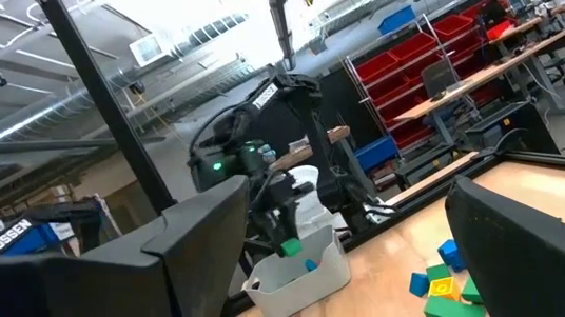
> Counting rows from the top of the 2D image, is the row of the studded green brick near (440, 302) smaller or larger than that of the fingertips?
larger
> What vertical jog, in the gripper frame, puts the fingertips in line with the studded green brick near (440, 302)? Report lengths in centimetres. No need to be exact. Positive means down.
29
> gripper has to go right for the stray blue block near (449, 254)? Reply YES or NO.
YES
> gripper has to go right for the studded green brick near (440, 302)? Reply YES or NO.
YES
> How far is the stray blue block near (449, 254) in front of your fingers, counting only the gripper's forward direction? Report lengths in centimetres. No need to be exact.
30
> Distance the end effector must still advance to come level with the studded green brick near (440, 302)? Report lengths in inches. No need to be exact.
9
